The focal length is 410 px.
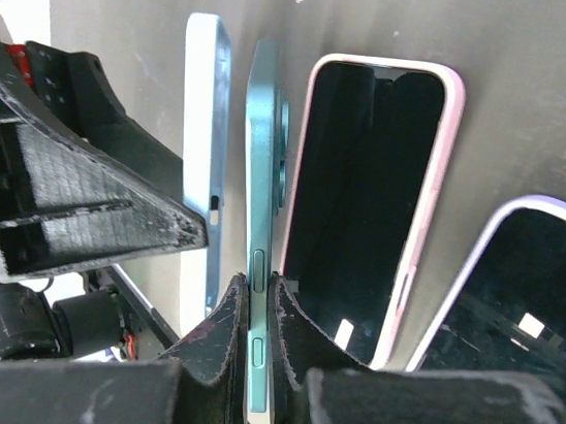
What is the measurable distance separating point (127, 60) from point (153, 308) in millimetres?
234

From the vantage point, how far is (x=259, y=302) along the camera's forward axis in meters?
0.113

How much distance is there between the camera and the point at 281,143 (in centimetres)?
11.4

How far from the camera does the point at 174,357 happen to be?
7.7 cm

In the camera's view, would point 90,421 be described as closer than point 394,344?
Yes

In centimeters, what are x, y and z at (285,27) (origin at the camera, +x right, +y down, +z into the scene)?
(0.1, -10.1, 22.6)

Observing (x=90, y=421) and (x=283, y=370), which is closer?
(x=90, y=421)

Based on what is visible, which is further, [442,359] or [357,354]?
[357,354]

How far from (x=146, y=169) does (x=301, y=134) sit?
93mm

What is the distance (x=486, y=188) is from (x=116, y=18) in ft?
1.149

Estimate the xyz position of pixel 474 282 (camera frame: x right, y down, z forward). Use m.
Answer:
(0.075, 0.028, 0.159)

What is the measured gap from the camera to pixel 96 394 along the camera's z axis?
0.032 meters

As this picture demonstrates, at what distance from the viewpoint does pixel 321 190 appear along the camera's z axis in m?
0.209

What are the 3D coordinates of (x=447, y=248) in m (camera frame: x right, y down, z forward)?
(0.071, 0.016, 0.177)

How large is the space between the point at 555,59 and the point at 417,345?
0.130 m

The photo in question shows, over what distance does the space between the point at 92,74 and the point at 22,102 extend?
3.93 inches

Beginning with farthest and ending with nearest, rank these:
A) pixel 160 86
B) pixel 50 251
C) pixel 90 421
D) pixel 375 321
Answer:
1. pixel 160 86
2. pixel 375 321
3. pixel 50 251
4. pixel 90 421

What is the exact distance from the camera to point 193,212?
0.173 m

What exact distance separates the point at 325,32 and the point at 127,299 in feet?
1.075

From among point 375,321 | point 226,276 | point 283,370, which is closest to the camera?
point 283,370

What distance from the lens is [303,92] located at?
223mm

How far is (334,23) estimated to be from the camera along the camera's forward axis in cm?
20.4

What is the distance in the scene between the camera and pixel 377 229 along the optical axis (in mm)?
188
